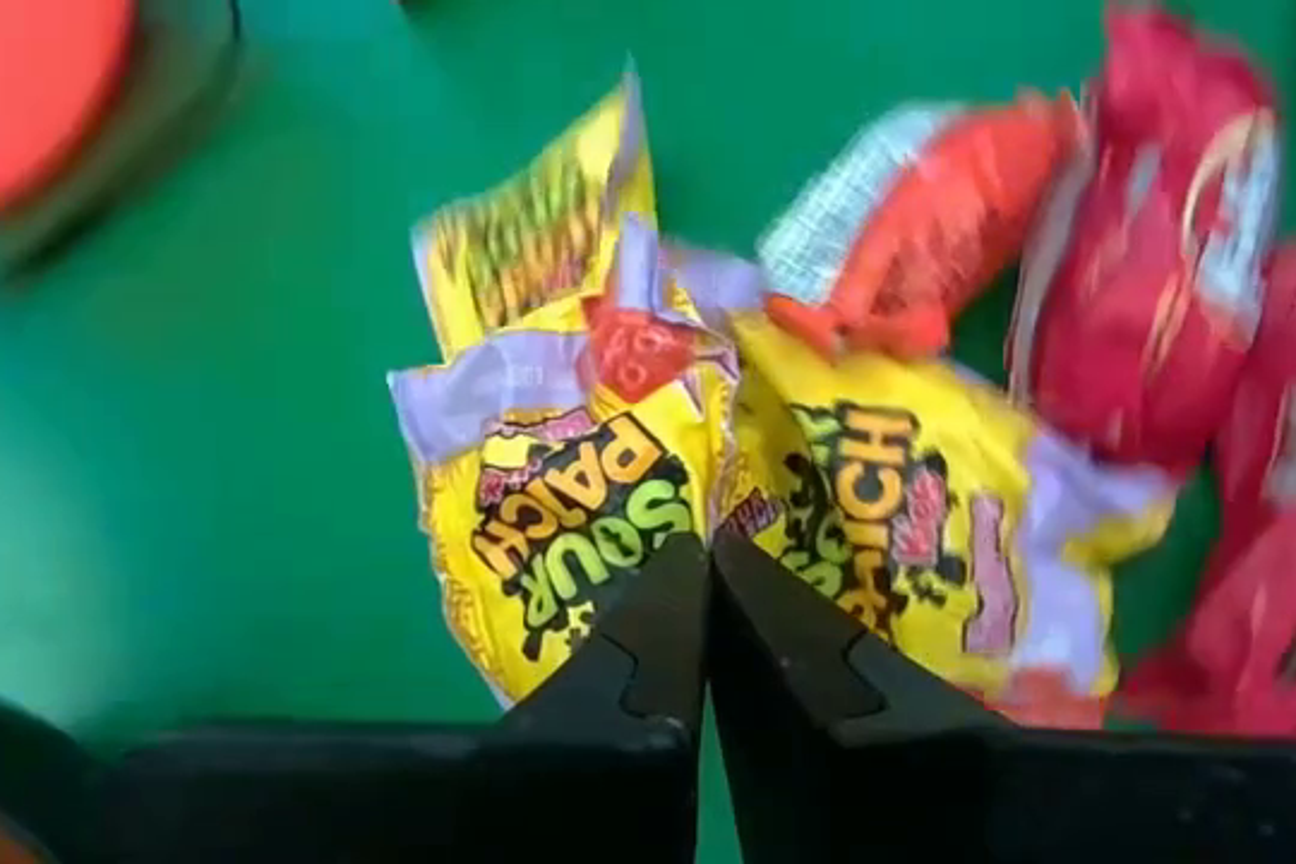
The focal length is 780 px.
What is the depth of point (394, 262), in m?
0.206
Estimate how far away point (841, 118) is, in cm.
17.3
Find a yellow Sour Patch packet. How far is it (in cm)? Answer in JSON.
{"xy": [517, 243], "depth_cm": 16.6}
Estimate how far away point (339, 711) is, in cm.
16.8
